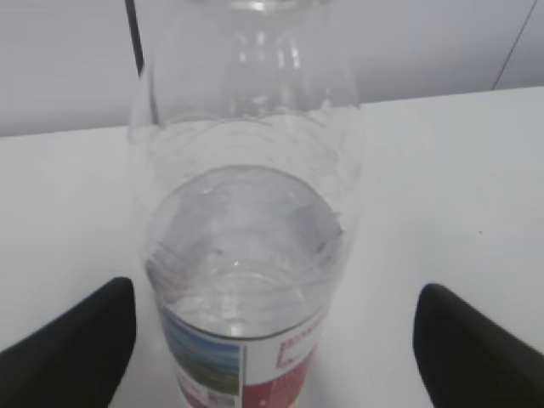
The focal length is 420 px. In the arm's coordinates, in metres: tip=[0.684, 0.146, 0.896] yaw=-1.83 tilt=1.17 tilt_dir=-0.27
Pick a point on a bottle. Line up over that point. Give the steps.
Bottle: pixel (247, 238)
Going straight down, the gripper lands: below the image
Error right in the image ≈ -0.016 m
Error up in the image ≈ 0.120 m
Image right, in the arm's axes = (cos(yaw), sin(yaw)) = (cos(-1.83), sin(-1.83)) = (-0.256, -0.967)
Image up, in the arm's axes = (-sin(yaw), cos(yaw)) = (0.967, -0.256)
Move = error right * image right + error up * image up = -0.016 * (-0.256, -0.967) + 0.120 * (0.967, -0.256) = (0.120, -0.015) m
Goal = tip + move = (0.684, 0.146) + (0.120, -0.015) = (0.804, 0.131) m
Length of the move = sqrt(0.120^2 + (-0.015)^2) = 0.121 m
Already lined up (within 0.02 m)? 0.121 >= 0.02, so no
